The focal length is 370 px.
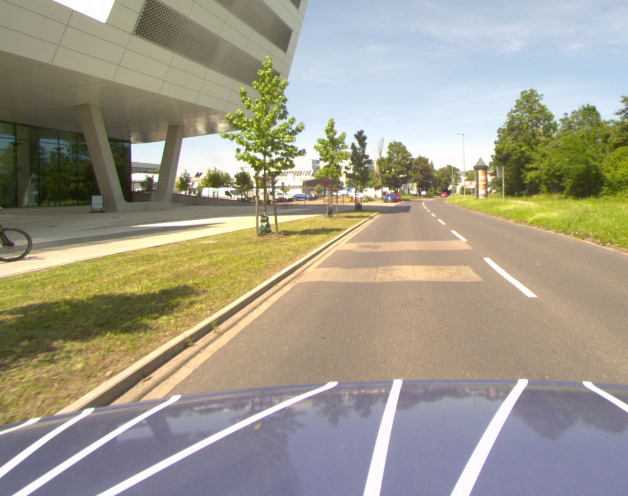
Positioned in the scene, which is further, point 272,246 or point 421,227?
point 421,227

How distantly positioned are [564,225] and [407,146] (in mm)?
55236

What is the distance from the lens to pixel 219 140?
1166 cm

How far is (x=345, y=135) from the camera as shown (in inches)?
789

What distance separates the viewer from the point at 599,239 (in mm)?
9091

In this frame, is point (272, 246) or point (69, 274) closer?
point (69, 274)

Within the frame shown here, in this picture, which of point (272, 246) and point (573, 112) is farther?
point (573, 112)

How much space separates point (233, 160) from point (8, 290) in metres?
5.57

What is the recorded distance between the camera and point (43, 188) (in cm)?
7771

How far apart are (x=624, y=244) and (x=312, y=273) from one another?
792 cm

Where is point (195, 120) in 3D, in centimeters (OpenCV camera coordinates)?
(-886, -1006, 3072)

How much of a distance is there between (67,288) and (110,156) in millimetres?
22624

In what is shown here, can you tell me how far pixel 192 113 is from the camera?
92.8 ft

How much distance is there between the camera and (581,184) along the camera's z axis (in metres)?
34.1

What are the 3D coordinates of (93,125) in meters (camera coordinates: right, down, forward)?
(-13.15, -7.78, 25.80)

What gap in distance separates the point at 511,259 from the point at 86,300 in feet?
24.8

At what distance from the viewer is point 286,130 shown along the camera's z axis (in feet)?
38.2

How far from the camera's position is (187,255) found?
10056 millimetres

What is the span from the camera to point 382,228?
16.7m

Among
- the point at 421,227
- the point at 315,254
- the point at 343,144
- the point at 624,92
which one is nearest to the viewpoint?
the point at 315,254

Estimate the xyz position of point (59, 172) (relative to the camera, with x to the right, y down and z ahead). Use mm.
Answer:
(-18456, -6020, 32472)

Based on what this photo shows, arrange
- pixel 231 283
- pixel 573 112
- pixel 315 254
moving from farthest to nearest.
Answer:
pixel 573 112 → pixel 315 254 → pixel 231 283

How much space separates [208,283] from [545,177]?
170 feet
